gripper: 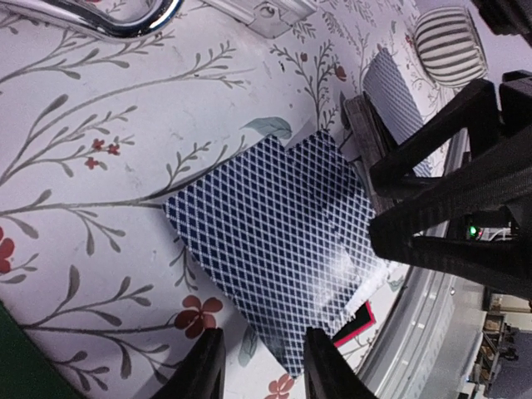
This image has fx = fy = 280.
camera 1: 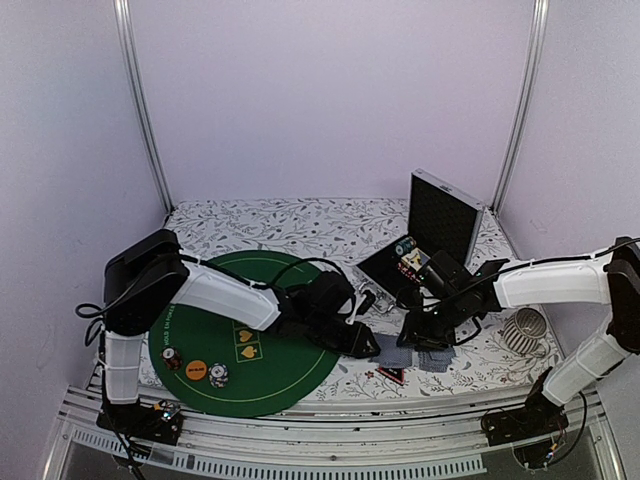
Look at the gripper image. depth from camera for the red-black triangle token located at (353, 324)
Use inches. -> around 5.4 inches
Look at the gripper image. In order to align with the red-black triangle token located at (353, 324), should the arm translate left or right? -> right
